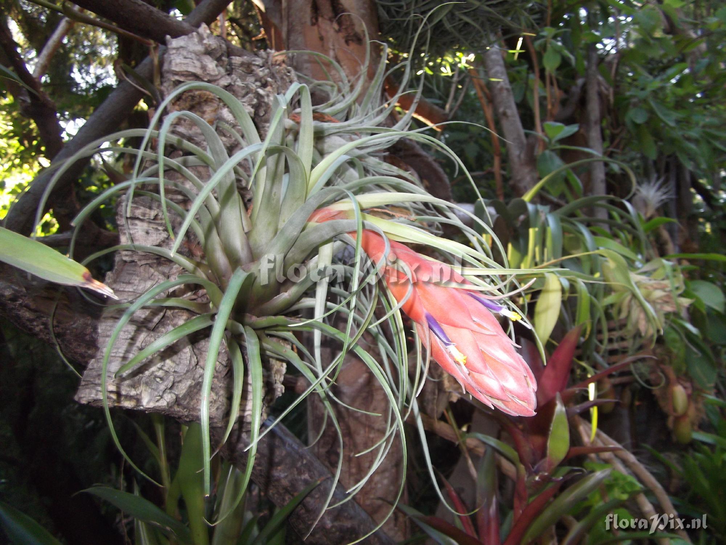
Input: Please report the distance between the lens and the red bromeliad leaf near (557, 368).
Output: Roughly 55.4 cm
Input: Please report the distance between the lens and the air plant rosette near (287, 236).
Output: Roughly 34.8 cm
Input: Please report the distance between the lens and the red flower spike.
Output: Roughly 30.9 cm
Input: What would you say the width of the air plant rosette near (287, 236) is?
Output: Roughly 35.7 cm
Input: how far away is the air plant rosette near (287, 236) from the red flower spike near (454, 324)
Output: Roughly 12.4 cm
